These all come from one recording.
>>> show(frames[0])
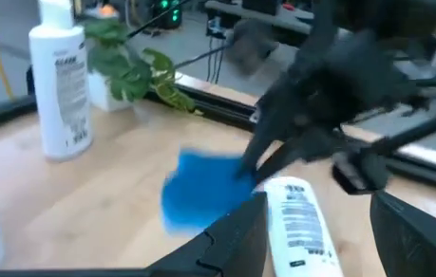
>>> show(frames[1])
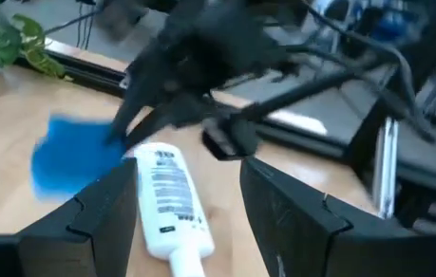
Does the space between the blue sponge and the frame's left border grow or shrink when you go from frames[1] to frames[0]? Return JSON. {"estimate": "grow"}
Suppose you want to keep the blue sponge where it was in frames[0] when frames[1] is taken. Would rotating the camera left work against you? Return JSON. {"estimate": "no"}
